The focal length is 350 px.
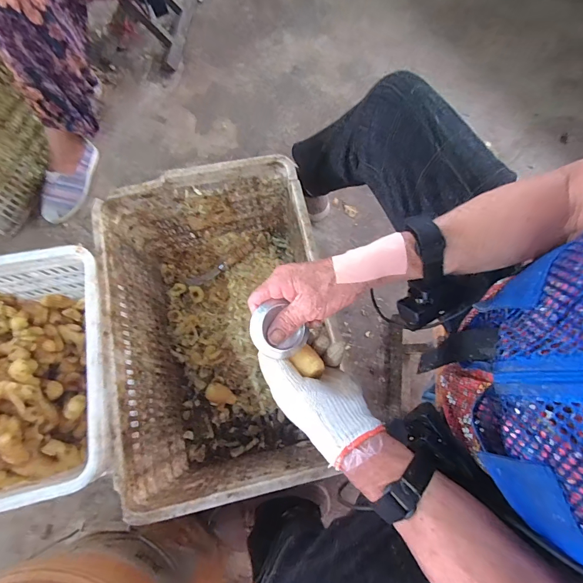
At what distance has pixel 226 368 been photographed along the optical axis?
2.501 ft

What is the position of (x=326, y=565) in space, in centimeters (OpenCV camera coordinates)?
(3.1, 24.7, 31.3)

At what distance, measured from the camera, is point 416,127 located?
0.432m

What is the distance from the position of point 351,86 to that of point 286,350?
3.116ft

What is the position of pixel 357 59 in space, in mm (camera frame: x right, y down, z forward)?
(197, -694, 1040)

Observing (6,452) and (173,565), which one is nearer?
(173,565)

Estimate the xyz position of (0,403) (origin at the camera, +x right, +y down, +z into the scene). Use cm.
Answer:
(-50.8, 19.6, 60.9)

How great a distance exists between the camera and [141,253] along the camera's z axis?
0.735 meters

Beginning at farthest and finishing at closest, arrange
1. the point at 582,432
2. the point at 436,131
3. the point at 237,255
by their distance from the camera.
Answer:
the point at 237,255
the point at 436,131
the point at 582,432

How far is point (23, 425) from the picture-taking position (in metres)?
0.593

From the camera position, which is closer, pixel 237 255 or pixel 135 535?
pixel 135 535

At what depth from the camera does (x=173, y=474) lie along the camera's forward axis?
2.061 feet

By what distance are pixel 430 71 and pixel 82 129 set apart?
0.964m

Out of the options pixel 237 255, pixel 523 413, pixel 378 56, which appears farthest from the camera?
pixel 378 56

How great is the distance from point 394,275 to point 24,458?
671mm

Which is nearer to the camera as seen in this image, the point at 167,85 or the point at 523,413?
the point at 523,413

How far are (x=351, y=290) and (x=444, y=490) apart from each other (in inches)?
7.58

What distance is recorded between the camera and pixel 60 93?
71.1 centimetres

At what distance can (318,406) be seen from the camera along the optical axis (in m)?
0.334

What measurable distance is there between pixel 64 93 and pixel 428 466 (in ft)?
3.001

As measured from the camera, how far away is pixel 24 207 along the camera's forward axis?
0.898m

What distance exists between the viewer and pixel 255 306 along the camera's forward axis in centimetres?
35.5

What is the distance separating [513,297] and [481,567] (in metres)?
0.215
